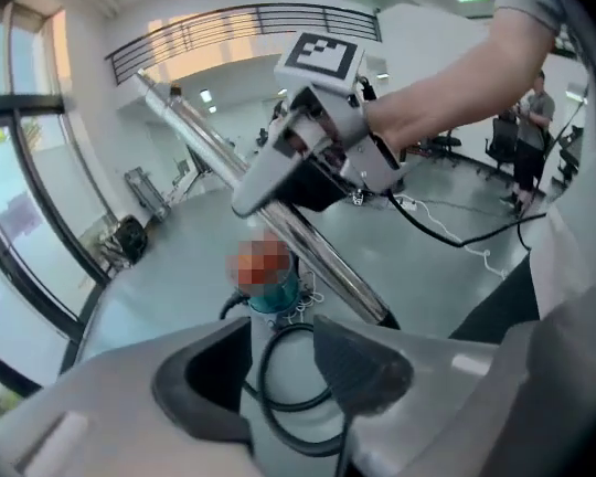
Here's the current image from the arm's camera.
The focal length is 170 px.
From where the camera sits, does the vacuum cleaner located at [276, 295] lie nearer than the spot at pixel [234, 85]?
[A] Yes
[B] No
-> [A] Yes
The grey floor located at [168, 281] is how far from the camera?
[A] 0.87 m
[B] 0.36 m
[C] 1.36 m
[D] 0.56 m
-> [C] 1.36 m
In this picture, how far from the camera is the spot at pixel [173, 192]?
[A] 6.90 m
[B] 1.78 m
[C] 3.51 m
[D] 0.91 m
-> [C] 3.51 m
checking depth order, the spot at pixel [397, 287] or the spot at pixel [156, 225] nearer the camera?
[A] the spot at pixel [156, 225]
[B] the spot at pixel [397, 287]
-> [B] the spot at pixel [397, 287]
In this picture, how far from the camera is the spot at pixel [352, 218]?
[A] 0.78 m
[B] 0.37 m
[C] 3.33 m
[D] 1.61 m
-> [D] 1.61 m
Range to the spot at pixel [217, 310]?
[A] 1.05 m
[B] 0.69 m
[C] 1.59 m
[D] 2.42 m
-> [A] 1.05 m
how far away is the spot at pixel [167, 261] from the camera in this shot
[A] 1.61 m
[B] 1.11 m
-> [A] 1.61 m
